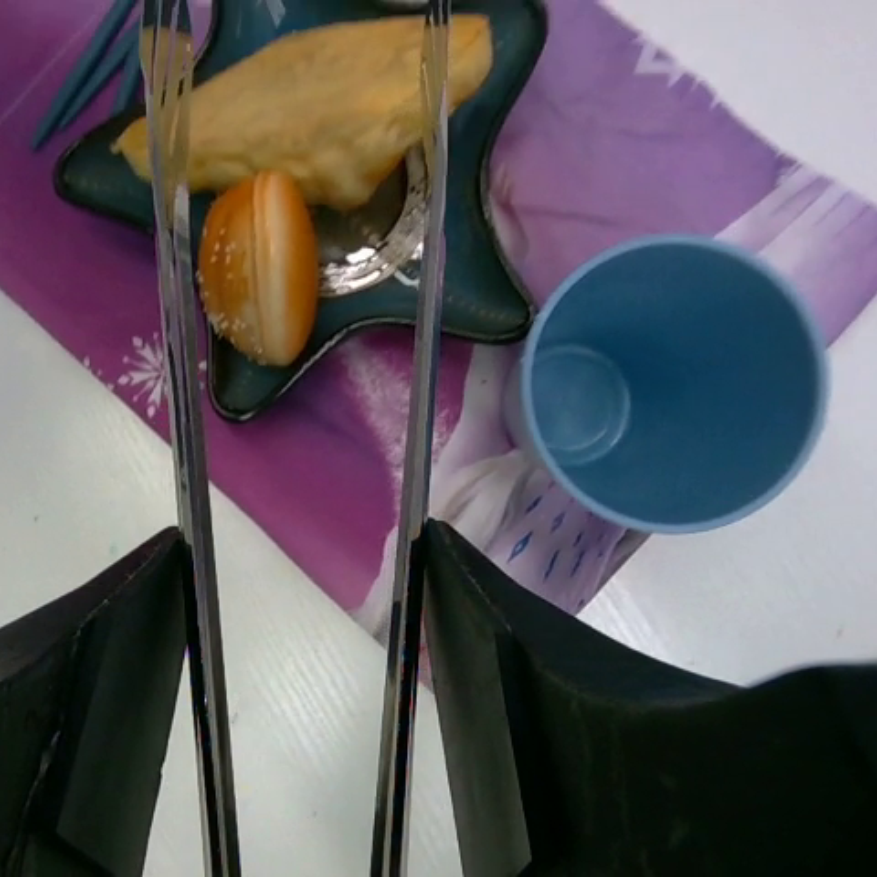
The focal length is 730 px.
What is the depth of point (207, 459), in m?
0.34
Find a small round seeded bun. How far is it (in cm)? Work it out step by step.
Position in the image: (260, 265)
Edge pixels: (258, 172), (258, 362)
Apparent span = 362 - 172 = 190 px
Real span ≈ 7.4 cm
Distance from the camera = focal length · real span / apparent span = 730 · 7.4 / 190 = 28.4 cm
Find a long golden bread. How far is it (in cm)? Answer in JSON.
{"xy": [311, 110], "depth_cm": 28.4}
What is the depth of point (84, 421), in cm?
35.2
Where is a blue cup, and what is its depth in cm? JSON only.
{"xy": [675, 386], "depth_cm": 28.5}
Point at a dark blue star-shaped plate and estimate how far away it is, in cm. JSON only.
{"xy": [485, 302], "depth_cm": 30.4}
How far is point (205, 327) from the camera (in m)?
0.33
